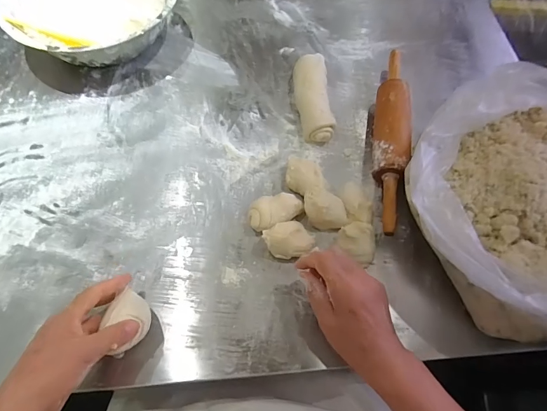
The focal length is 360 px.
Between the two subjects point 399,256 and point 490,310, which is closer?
point 490,310

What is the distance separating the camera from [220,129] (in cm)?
57.6

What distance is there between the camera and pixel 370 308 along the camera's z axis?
35.4 cm

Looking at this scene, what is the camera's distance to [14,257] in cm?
47.1

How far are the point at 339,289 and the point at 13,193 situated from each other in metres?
0.472

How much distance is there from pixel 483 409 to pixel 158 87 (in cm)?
112.6

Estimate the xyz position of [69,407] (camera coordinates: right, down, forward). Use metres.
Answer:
(-0.605, 0.598, 1.069)

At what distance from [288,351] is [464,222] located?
24.7 cm

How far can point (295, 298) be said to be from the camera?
0.457 metres

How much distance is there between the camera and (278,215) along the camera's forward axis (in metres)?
0.479

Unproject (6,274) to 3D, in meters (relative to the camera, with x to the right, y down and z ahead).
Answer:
(-0.340, 0.088, 0.460)

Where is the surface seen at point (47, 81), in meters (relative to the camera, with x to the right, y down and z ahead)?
(-0.379, -0.207, 0.606)

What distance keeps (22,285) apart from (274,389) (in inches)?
14.05

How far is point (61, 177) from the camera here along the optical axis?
1.723 ft

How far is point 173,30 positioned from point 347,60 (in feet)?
1.080

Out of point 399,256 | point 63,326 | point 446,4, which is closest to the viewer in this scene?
point 63,326

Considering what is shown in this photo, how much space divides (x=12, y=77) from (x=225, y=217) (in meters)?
0.457

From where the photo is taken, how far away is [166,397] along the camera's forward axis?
0.491 meters

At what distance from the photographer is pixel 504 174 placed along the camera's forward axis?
0.431 meters

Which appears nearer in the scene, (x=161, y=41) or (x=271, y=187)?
(x=271, y=187)

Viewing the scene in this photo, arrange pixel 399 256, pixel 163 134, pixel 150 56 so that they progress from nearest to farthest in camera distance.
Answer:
pixel 399 256
pixel 163 134
pixel 150 56

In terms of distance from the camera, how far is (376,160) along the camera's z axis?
1.678ft
